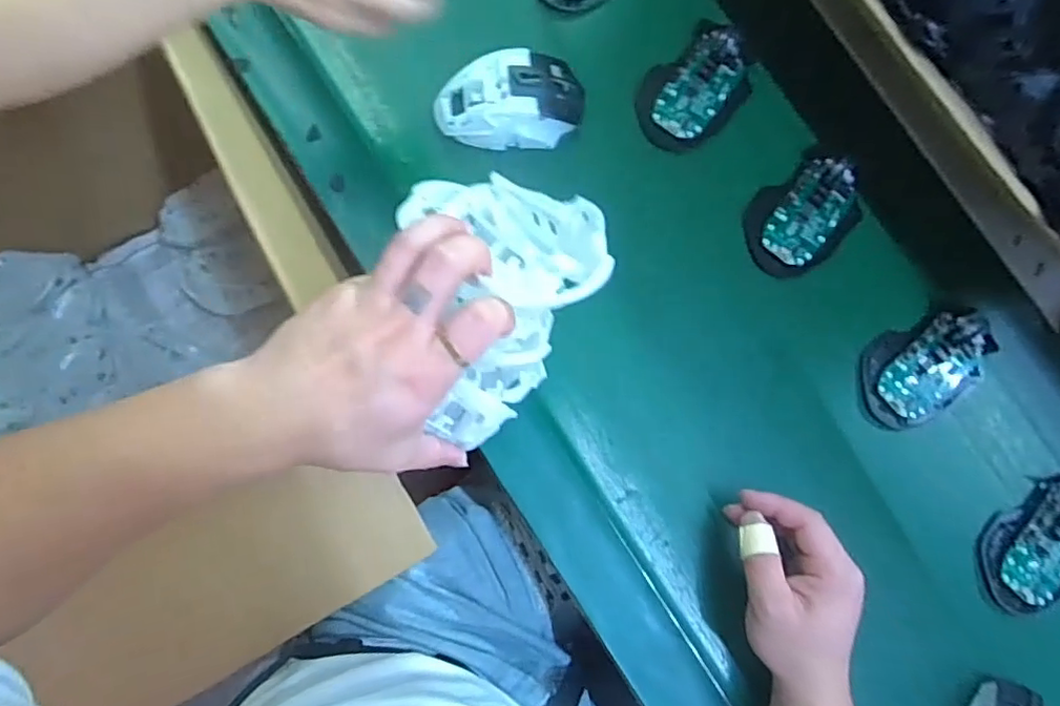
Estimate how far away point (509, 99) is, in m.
0.484
